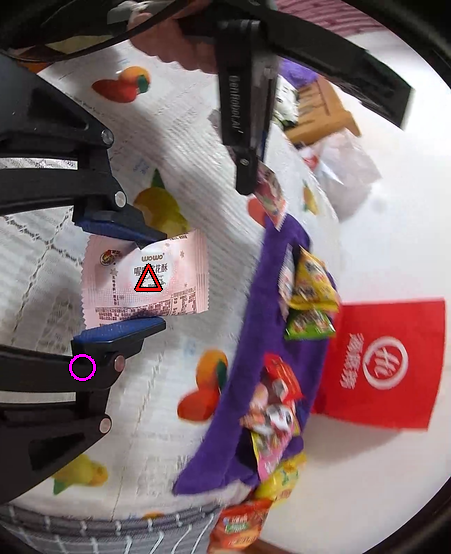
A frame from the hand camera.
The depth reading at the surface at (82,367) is 5.6 cm.
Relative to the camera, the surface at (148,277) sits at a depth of 10.9 cm.
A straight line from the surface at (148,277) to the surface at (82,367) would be 6.1 cm long.
